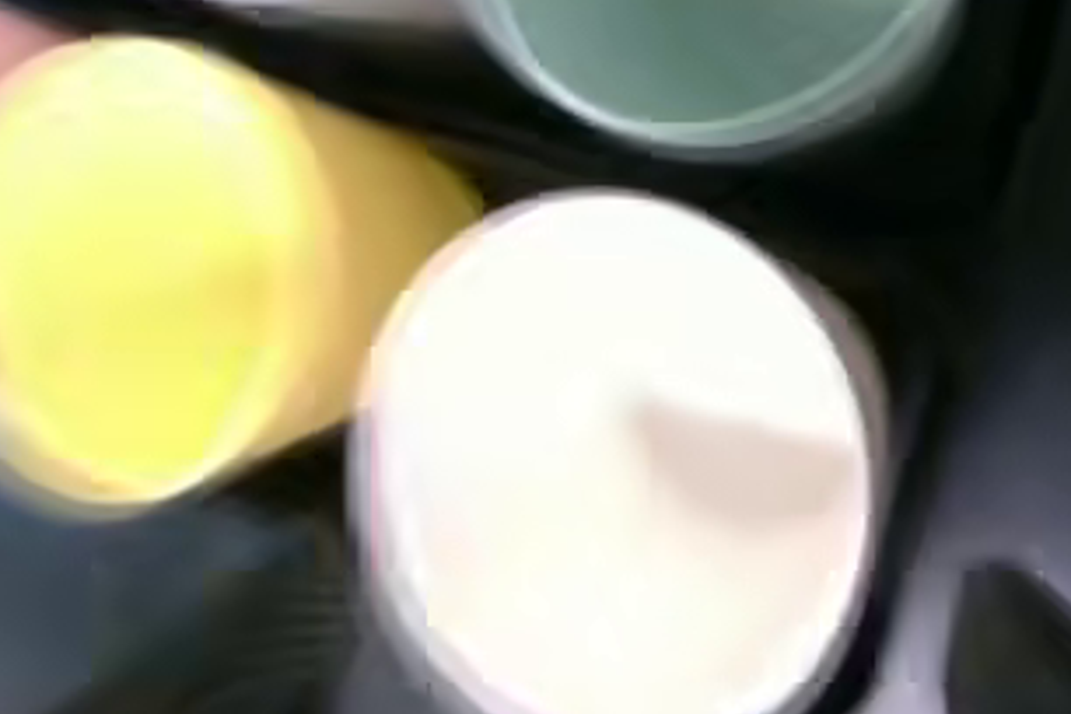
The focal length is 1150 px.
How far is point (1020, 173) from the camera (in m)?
0.228
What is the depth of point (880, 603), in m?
0.233
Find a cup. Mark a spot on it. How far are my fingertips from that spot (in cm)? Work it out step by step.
Where the fingertips would meet: at (649, 610), depth ≈ 9.7 cm
Cup: at (197, 225), depth ≈ 18.6 cm
Forward = object depth - fingertip depth = 18.6 - 9.7 = 8.9 cm
Right of the fingertips ≈ -7.3 cm
Down from the fingertips ≈ -3.1 cm
Total distance = √(forward² + right² + down²) = √(8.9² + (-7.3)² + (-3.1)²) = 11.9 cm
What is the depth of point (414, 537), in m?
0.168
